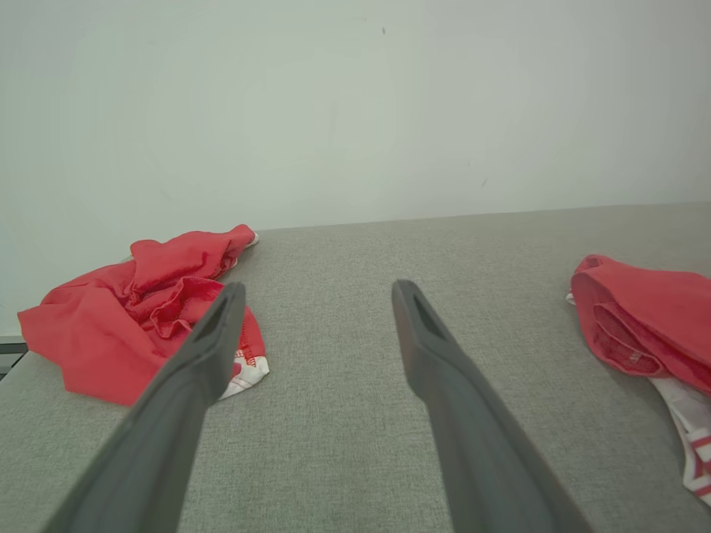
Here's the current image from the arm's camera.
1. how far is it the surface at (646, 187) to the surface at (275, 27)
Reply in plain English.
Close to 28.2 inches.
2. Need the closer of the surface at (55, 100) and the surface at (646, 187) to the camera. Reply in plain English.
The surface at (55, 100), by the look of it.
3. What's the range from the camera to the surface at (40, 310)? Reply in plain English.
That's 12.2 inches.
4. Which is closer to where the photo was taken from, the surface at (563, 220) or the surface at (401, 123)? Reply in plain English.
The surface at (563, 220) is in front.
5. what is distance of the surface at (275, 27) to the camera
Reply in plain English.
Around 21.5 inches.
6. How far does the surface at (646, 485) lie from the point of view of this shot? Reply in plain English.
7.8 inches.
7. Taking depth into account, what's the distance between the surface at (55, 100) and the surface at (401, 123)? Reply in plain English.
Around 23.1 inches.
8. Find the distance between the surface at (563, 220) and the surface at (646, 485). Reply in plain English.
About 14.0 inches, straight-line.
